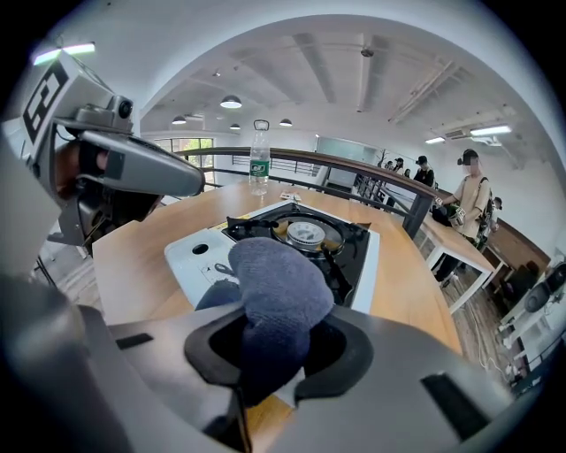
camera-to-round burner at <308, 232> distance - 0.24 metres
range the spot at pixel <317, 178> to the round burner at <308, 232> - 4.92 metres
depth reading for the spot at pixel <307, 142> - 5.05 metres
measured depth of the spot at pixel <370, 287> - 0.14 metres
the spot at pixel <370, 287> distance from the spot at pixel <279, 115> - 6.68 metres
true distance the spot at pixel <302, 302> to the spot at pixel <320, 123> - 6.37 metres
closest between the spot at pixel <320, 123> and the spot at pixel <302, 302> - the spot at pixel <302, 302>
